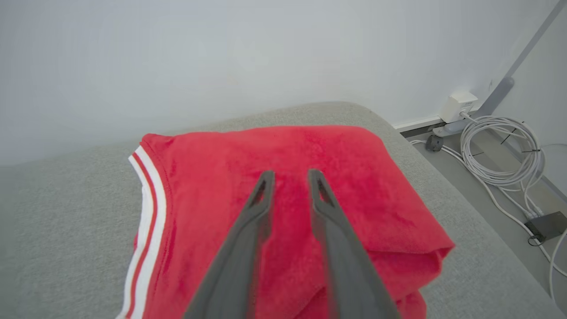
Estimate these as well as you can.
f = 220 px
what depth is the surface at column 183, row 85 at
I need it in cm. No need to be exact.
38 cm
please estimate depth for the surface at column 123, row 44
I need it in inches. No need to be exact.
12 in
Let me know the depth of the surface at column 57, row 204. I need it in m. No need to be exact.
0.20 m
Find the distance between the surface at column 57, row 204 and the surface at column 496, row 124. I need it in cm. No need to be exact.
92 cm
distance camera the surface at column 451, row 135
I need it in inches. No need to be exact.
29 in
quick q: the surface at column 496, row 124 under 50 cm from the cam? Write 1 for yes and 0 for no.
0
